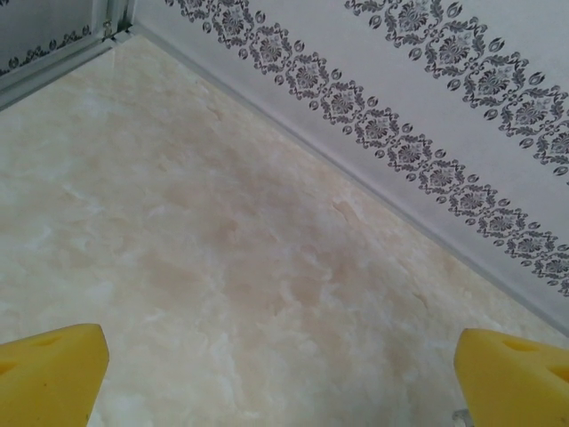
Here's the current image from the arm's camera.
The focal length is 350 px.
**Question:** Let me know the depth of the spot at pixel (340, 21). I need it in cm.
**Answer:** Approximately 41.1 cm.

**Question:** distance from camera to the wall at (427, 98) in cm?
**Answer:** Approximately 43.6 cm.

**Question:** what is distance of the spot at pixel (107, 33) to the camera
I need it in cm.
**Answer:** Approximately 48.0 cm.

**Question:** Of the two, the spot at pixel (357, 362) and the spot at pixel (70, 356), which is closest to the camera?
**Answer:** The spot at pixel (70, 356).

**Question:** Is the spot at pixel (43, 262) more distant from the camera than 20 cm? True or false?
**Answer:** True.

